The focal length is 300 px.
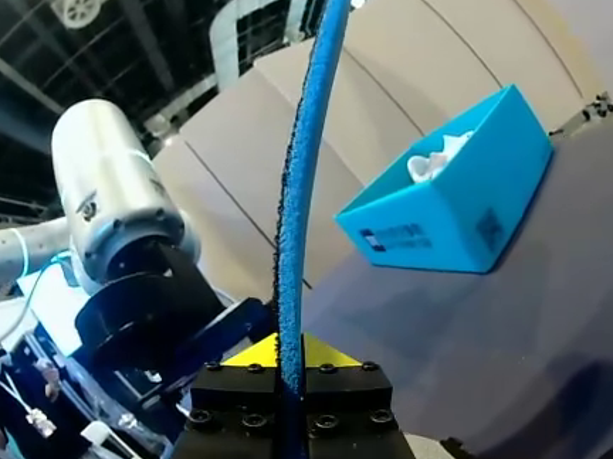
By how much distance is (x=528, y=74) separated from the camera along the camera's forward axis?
1577 millimetres

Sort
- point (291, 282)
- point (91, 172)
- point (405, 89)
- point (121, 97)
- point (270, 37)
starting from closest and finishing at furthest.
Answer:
point (291, 282)
point (91, 172)
point (405, 89)
point (121, 97)
point (270, 37)

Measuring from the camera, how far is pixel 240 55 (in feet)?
17.129

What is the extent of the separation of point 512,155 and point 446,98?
1.985m

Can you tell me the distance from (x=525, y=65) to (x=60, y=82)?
18.447 ft

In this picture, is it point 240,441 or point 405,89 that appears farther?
point 405,89

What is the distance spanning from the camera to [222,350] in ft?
0.577

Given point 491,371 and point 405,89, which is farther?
point 405,89

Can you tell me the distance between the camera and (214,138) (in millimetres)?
1807

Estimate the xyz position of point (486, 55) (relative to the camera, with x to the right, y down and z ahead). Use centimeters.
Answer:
(139.9, -132.0, 170.2)

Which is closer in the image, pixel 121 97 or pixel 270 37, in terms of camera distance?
pixel 121 97

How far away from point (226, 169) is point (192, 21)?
3.746 m

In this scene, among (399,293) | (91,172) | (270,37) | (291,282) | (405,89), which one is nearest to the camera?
(291,282)

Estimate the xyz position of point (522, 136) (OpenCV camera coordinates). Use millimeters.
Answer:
(338, -141, 358)

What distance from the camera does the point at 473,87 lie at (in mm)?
1852

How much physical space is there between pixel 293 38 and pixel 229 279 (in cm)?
570.6

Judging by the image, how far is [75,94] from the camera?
3.352 meters

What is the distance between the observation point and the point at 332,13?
7.7cm

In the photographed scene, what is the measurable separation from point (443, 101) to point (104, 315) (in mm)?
2395

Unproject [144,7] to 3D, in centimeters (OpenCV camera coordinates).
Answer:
(-226.5, -316.1, 288.7)

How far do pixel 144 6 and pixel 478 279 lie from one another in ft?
15.705

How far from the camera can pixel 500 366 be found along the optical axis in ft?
0.657

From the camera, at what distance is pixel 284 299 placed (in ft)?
0.274
